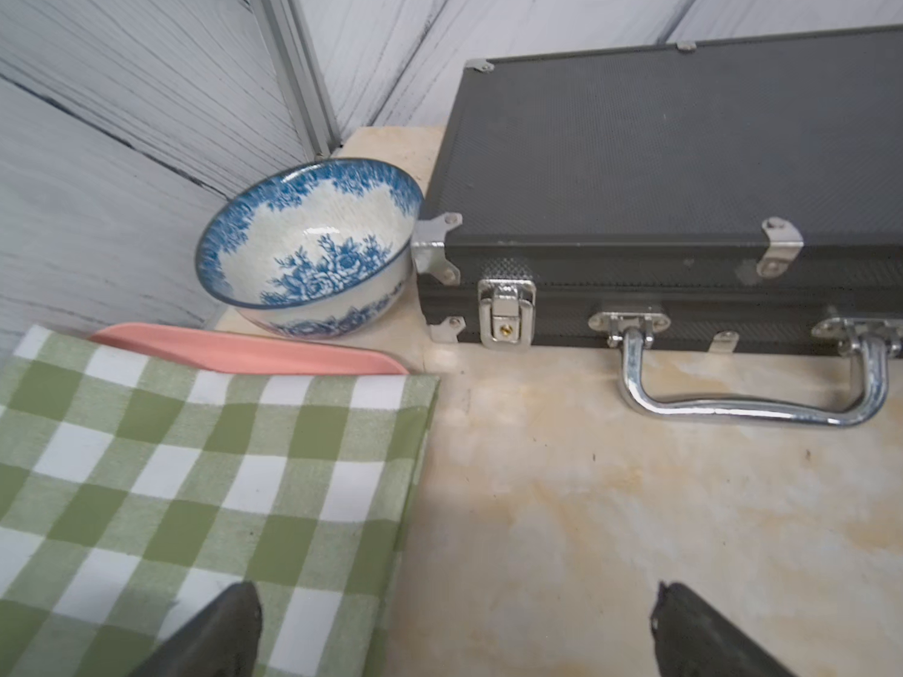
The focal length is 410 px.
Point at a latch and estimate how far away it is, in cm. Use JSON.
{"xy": [504, 295], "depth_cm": 17.4}
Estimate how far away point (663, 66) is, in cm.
21.7
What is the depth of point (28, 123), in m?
0.22
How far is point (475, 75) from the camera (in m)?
0.24
